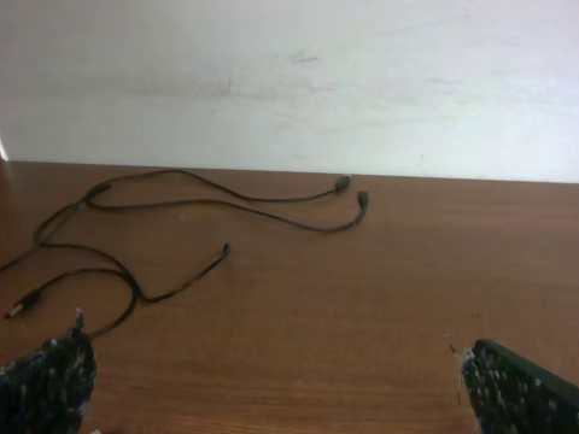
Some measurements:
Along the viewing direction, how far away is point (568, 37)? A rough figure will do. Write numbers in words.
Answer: Five hundred one millimetres.
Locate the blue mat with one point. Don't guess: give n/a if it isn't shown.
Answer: n/a
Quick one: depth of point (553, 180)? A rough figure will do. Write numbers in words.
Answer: Five hundred ninety-five millimetres.
